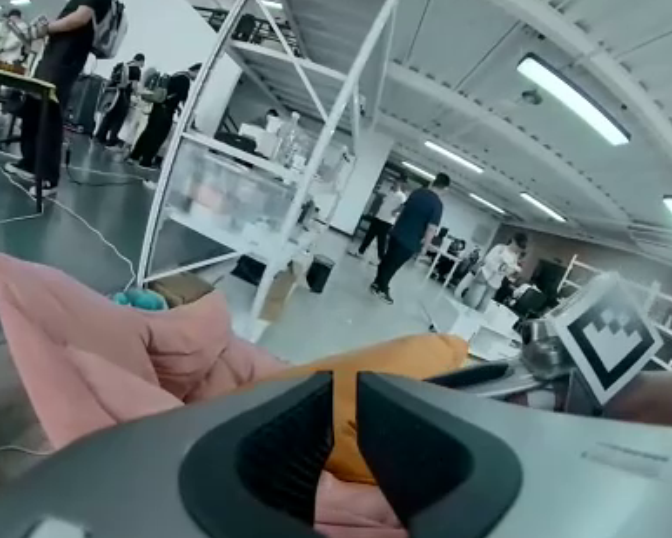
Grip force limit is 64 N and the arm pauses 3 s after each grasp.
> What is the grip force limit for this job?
64 N
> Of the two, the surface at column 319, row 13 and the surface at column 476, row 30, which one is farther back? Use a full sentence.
Of the surface at column 319, row 13 and the surface at column 476, row 30, the one sitting further away is the surface at column 476, row 30.
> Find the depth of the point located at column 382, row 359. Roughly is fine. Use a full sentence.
The point located at column 382, row 359 lies at roughly 47 centimeters from the camera.
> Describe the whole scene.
The view is tilted and wide, with a gripper in front of padded pink and orange fabric. Behind it stands a white metal shelf holding clear containers and other items. People, some wearing backpacks, are spread around a bright workshop-like room with long ceiling lights.
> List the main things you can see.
gripper jaws, pink and orange fabric, metal shelving, people, ceiling lights
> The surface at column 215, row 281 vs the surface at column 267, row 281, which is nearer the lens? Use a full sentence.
Between the surface at column 215, row 281 and the surface at column 267, row 281, the one that comes first in depth is the surface at column 267, row 281.
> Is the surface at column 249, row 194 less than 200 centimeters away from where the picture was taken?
Yes.
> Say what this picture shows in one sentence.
A gripper's dark jaws are at soft pink and orange fabric in a large room where several people are standing or walking.
